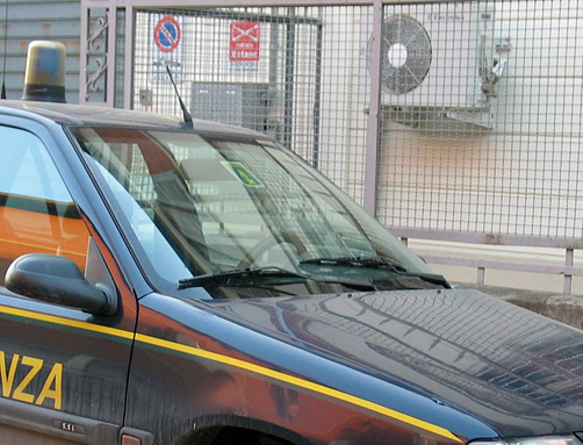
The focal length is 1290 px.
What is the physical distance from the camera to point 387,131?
7751mm

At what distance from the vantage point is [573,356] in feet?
14.0

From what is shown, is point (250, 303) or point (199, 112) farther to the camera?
point (199, 112)

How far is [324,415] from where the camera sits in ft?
11.9

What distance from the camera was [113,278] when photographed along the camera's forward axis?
13.4 ft

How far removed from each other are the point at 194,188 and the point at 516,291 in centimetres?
344

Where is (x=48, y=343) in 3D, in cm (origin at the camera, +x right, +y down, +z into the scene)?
(-78, 39, 412)

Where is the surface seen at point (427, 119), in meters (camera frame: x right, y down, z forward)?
(0.78, -0.59, 7.60)

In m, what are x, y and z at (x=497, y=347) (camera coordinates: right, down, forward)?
(0.65, 0.40, 4.14)

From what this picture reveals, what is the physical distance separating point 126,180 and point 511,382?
146 cm

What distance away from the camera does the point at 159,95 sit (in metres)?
8.52

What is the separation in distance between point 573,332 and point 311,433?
4.56 feet

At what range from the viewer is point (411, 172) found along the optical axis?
7676mm

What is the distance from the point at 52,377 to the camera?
4.10 meters

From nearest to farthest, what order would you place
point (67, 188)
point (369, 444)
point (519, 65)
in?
point (369, 444)
point (67, 188)
point (519, 65)

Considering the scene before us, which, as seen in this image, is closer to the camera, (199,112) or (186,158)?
(186,158)

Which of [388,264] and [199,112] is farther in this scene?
[199,112]

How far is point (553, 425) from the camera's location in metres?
3.60

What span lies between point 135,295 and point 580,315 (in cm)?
363

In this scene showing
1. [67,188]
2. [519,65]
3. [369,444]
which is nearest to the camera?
[369,444]

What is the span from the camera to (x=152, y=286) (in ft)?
13.3

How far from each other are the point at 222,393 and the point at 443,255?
13.6ft

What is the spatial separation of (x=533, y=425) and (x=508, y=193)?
12.9ft
